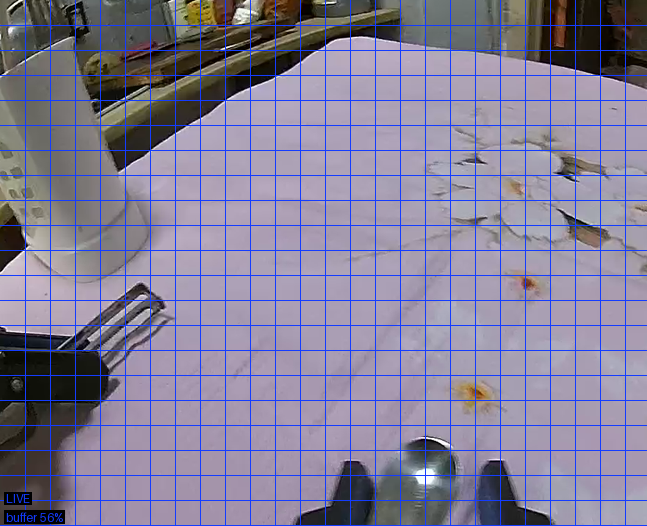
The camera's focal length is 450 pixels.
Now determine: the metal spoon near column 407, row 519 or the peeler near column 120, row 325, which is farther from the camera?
the peeler
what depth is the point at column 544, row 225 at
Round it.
19 centimeters
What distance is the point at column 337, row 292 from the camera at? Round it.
18 centimeters
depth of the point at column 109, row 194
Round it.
23 centimeters
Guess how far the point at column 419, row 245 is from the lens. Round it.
19 centimeters
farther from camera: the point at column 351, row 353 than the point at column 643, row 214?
no
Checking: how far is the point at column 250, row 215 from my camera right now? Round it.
24 centimeters
